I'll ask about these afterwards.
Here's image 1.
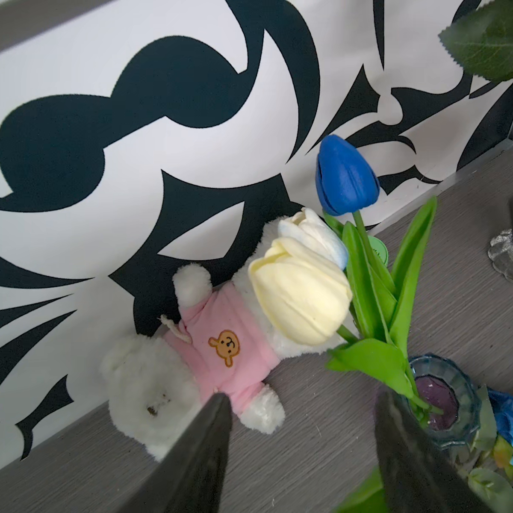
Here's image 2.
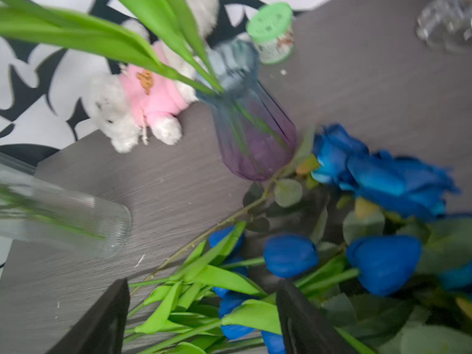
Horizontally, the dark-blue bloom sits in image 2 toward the right.
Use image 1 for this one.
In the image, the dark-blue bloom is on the right.
